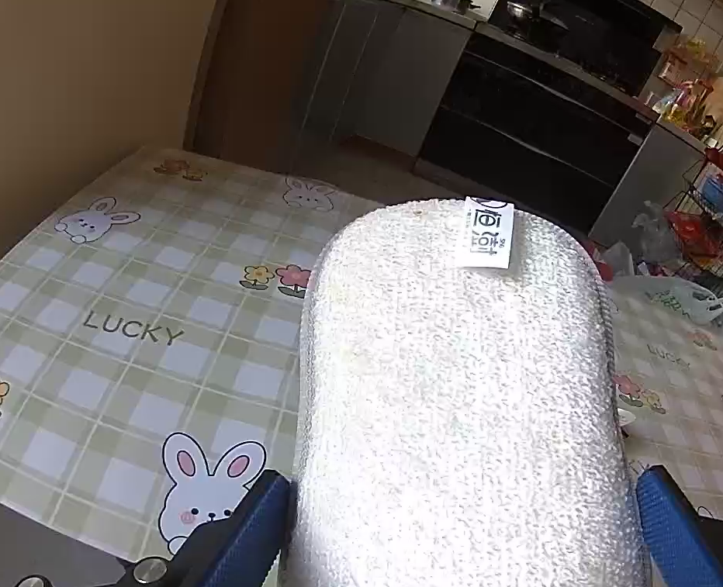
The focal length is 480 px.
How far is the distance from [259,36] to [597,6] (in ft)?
6.638

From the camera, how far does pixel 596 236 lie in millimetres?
2059

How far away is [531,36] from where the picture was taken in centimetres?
188.0

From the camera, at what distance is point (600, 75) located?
2053 millimetres

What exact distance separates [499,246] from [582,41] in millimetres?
2501

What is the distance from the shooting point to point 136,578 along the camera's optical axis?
0.070 meters

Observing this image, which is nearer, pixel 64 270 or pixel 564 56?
pixel 64 270

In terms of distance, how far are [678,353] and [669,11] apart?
2338 mm

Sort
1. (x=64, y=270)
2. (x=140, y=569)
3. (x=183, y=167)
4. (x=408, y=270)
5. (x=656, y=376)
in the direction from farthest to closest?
(x=183, y=167), (x=656, y=376), (x=64, y=270), (x=408, y=270), (x=140, y=569)

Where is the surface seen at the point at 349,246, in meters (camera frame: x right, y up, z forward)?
(-0.004, 0.014, 0.146)

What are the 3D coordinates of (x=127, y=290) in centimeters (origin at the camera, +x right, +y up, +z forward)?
(-22.1, 0.8, 41.0)

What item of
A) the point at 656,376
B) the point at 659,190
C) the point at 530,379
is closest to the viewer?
the point at 530,379

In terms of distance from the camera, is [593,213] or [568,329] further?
[593,213]

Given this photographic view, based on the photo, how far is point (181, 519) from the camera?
0.262 meters

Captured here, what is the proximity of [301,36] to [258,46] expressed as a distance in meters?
0.167

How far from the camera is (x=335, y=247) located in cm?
14.8

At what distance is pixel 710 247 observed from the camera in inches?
55.47

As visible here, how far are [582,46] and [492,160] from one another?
818 millimetres

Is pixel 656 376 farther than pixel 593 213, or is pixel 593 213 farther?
pixel 593 213

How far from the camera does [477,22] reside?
5.847 ft

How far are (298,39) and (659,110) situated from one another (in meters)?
1.896

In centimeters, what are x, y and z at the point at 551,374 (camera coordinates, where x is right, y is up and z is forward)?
(4.7, -2.0, 11.0)

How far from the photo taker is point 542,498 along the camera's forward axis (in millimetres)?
92
